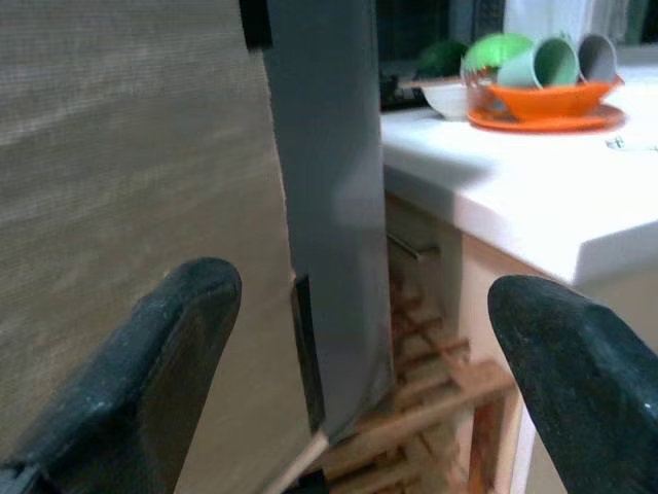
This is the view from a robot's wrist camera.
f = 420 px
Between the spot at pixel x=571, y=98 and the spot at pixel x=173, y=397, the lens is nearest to the spot at pixel x=173, y=397.
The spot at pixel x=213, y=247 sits 199 millimetres from the camera.
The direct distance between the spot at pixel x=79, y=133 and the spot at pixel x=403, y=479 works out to 510 millimetres.
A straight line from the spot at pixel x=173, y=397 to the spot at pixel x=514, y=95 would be 646 millimetres long.
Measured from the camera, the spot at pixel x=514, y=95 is 595 millimetres away.
